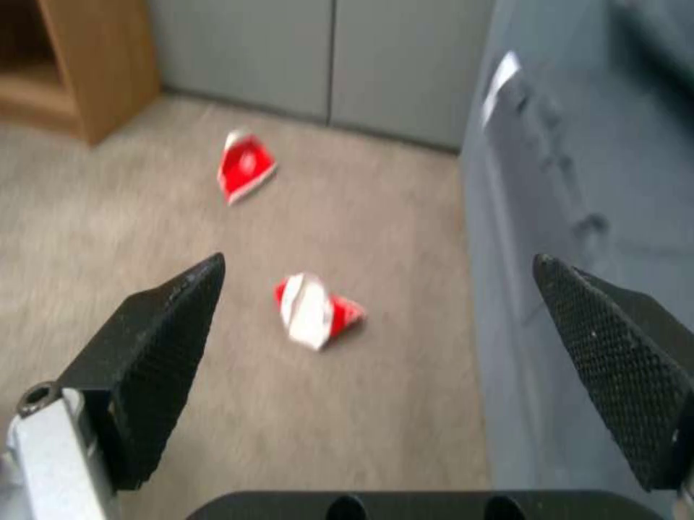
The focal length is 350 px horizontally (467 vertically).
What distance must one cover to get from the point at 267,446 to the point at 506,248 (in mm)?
396

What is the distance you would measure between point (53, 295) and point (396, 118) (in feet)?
2.980

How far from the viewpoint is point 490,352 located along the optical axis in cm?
55.3

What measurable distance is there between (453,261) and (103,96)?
954mm

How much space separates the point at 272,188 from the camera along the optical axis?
89.7 cm

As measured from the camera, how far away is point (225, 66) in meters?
1.098

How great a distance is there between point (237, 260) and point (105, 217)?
0.314 meters

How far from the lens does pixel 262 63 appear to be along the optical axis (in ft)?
3.538

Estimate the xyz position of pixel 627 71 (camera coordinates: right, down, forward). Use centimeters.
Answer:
(53.9, -27.1, 67.5)

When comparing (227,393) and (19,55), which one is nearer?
(227,393)

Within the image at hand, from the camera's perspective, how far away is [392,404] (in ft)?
1.861

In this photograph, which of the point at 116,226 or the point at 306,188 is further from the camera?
the point at 306,188

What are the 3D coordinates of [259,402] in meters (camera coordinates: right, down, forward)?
(-0.134, 0.164, 0.535)

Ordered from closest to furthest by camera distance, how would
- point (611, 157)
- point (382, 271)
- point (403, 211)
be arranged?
point (611, 157) < point (382, 271) < point (403, 211)

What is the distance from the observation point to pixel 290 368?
0.579 m

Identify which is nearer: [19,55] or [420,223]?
[420,223]

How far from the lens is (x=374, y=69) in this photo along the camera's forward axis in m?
1.039

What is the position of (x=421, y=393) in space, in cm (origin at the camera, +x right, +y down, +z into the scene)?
(12.3, 16.9, 58.6)

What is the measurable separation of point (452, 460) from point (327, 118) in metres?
0.863

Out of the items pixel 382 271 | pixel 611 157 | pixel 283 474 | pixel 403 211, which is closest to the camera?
pixel 611 157

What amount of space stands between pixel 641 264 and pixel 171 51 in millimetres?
1227

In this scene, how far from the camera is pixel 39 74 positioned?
0.983m

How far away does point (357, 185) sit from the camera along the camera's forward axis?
0.948 meters
